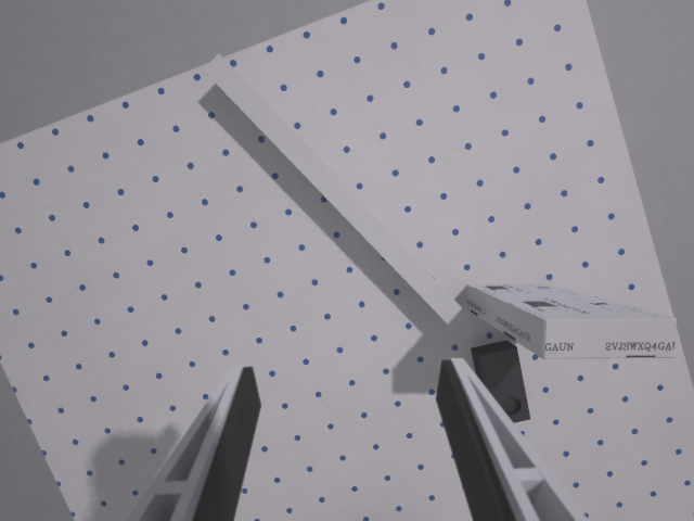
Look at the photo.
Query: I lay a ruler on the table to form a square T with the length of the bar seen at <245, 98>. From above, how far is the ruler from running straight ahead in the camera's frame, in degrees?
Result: 46°.
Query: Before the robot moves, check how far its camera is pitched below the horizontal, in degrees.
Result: 85°.
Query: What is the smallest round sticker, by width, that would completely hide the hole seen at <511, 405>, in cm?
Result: 1.6 cm.
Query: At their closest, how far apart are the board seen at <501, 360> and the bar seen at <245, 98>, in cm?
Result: 3.2 cm.
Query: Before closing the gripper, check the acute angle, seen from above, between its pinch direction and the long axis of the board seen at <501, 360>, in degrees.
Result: 79°.
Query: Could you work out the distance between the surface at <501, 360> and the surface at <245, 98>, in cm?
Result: 27.7 cm.
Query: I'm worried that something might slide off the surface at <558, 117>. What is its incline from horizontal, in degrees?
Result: 0°.
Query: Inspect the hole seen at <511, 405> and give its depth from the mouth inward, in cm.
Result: 0.4 cm.
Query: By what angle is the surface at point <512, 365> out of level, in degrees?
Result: 0°.
